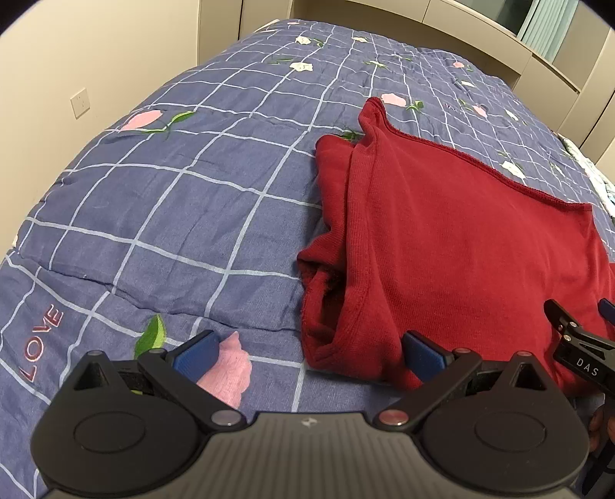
Prompt: Find the distance between the surface at (152, 90) and the camera.
A: 106.7cm
B: 165.6cm
Response: A: 106.7cm

Prompt: Depth estimate for the surface at (321, 128), please.
A: 27.8cm
B: 49.2cm
Response: A: 27.8cm

Prompt: how far between the surface at (285, 395) and the surface at (321, 128)
A: 43.7cm
B: 25.9cm
Response: B: 25.9cm

Prompt: Can you tell how far the surface at (220, 334) is from the camera?
A: 3.8cm
B: 7.3cm
C: 28.1cm
D: 14.4cm
Response: D: 14.4cm

